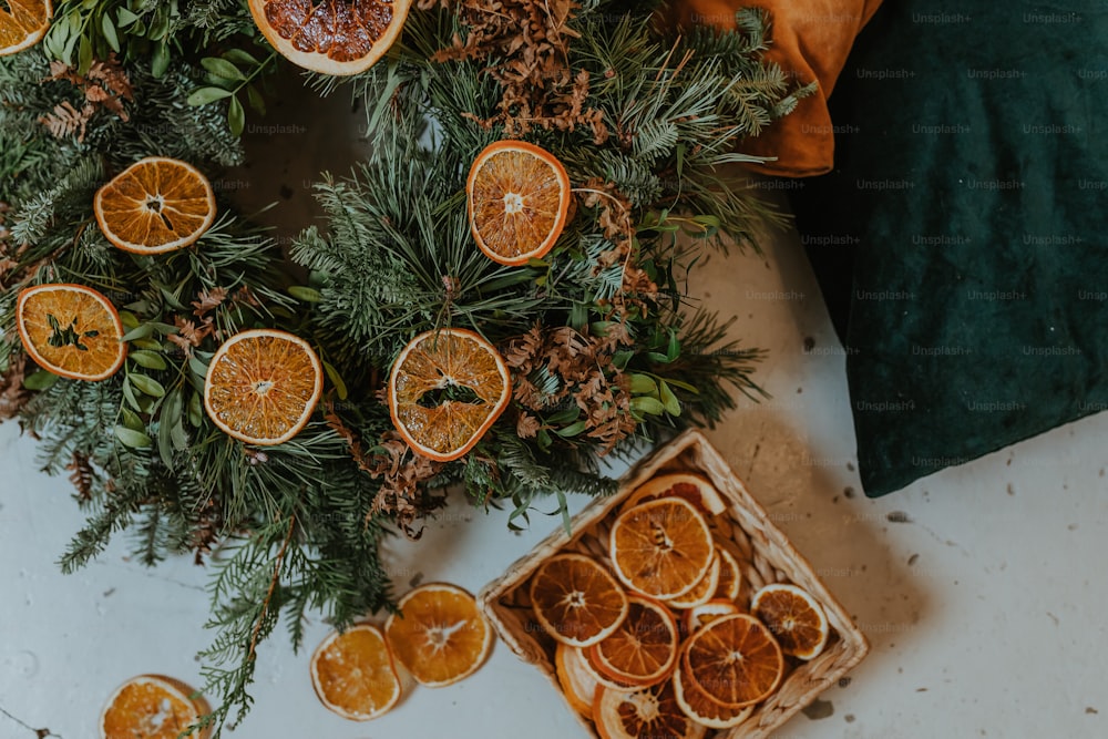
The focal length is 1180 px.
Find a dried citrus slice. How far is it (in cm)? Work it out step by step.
Pixel: (448, 392)
Opposite edges: (420, 453), (473, 332)
Size in the image = √((473 - 420)² + (453 - 332)²) = 132 px
Real size ≈ 7.0 cm
Distance = focal length × real size / size in the image = 1180 × 7.0 / 132 = 62.6 cm
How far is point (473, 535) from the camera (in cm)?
81.8
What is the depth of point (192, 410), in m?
0.646
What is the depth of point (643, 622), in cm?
77.3
